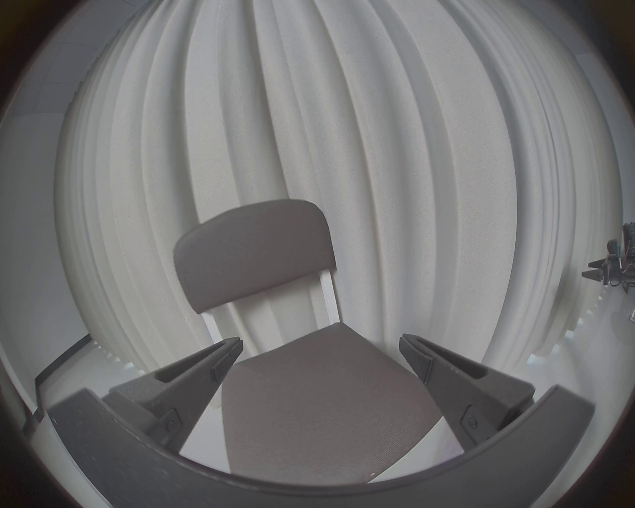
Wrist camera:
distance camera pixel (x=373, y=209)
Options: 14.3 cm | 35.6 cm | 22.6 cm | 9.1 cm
35.6 cm

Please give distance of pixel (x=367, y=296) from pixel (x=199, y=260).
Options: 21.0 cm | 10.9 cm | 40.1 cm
40.1 cm

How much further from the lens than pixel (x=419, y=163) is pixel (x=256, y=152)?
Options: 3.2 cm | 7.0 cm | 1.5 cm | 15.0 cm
15.0 cm

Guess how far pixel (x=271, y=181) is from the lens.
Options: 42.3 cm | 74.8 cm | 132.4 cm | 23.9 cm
42.3 cm

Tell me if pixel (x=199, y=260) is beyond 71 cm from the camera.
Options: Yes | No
No

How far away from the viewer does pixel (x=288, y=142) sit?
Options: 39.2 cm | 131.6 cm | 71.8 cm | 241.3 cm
39.2 cm

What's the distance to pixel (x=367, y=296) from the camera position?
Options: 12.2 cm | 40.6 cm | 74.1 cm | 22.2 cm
40.6 cm

